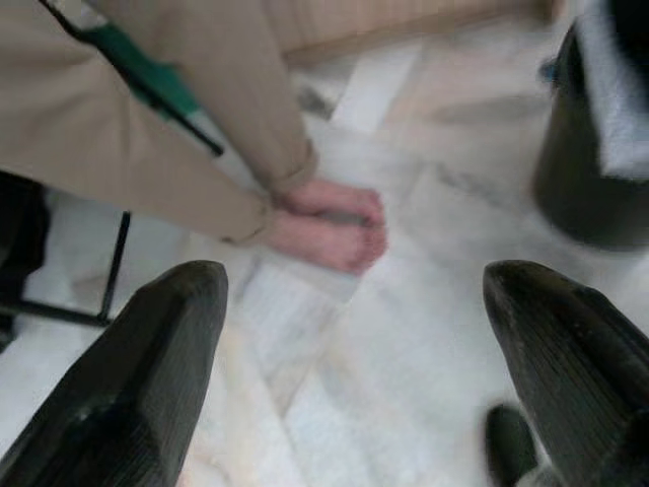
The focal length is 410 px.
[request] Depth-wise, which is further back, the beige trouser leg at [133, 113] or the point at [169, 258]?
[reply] the point at [169, 258]
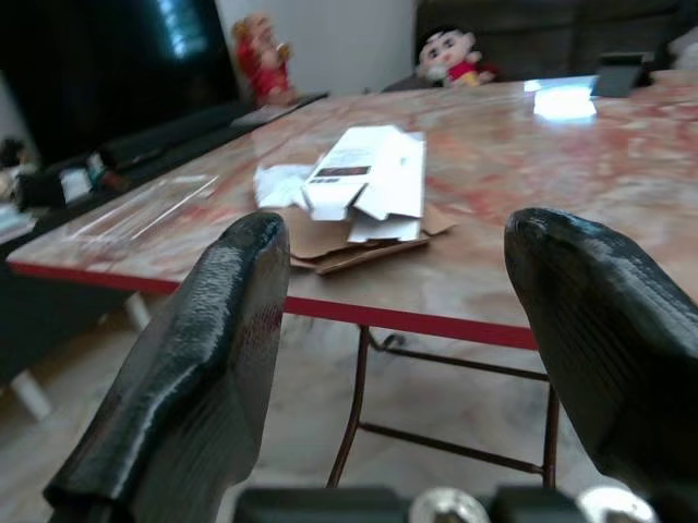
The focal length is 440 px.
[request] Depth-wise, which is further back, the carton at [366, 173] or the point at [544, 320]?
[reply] the carton at [366, 173]
